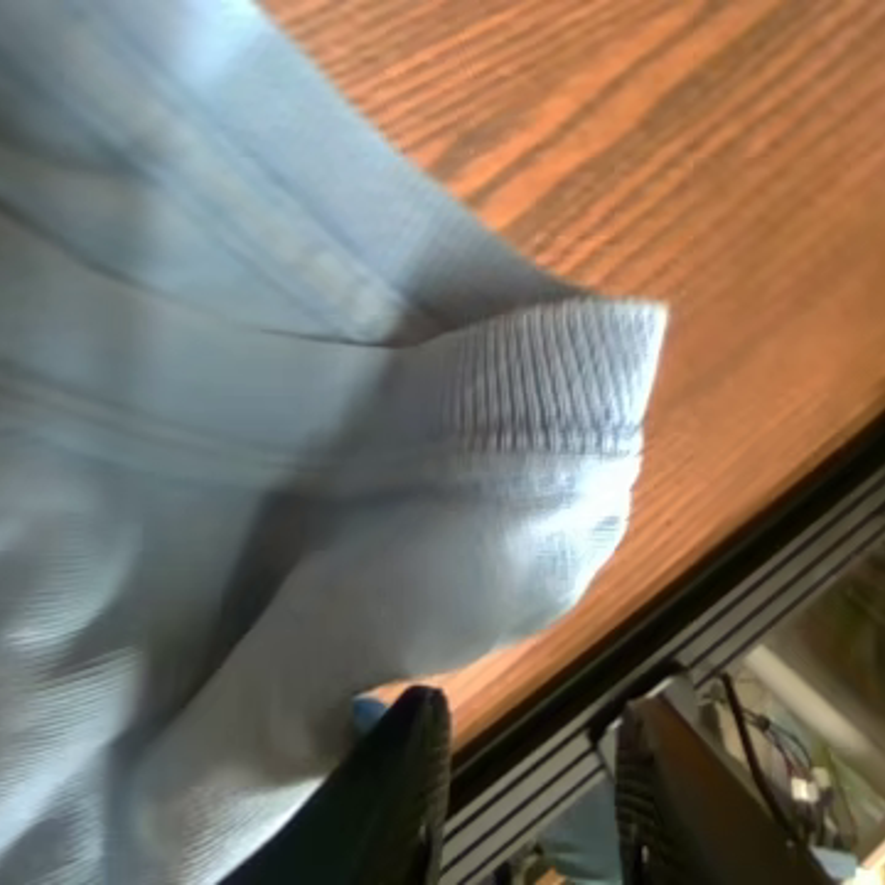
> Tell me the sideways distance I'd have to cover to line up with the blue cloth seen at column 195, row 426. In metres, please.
0.069 metres to the left
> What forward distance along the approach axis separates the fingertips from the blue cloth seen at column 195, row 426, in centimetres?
7.6 centimetres
